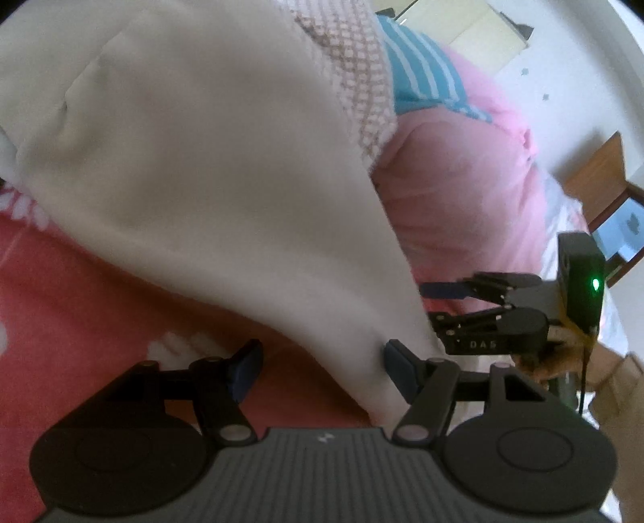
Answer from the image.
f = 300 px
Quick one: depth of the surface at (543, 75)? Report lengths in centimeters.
~147.9 cm
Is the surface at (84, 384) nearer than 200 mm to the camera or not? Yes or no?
yes
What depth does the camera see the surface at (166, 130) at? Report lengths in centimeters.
~11.3 cm
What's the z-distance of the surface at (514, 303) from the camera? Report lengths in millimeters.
~236 mm
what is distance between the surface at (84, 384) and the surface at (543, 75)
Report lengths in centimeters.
~280.0 cm
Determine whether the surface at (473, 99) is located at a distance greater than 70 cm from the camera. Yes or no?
no
